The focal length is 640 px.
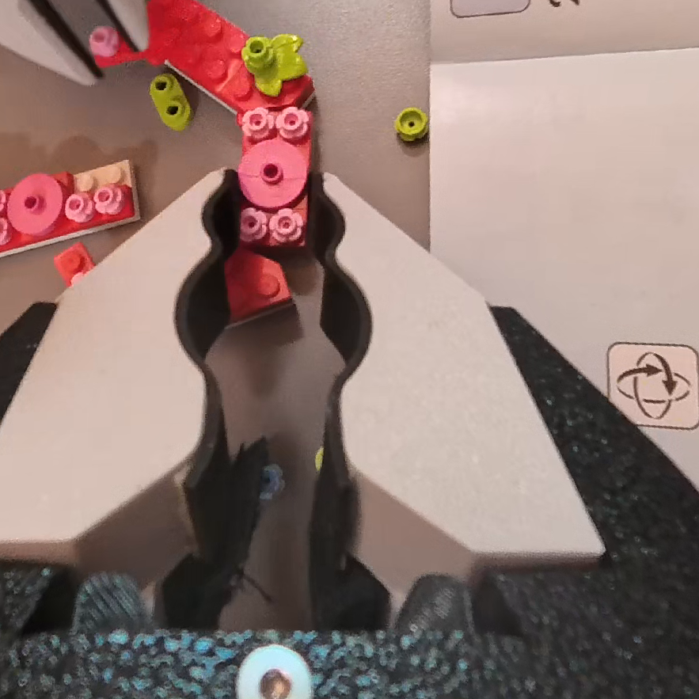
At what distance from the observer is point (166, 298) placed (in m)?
0.093

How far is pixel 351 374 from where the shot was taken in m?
0.087

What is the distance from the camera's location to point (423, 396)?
84 millimetres

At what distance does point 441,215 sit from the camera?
14.5cm

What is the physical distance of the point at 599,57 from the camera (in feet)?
0.466

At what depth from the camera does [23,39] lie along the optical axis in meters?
0.115

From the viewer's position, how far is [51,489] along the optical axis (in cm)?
6.9

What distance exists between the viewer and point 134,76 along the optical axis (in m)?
0.158
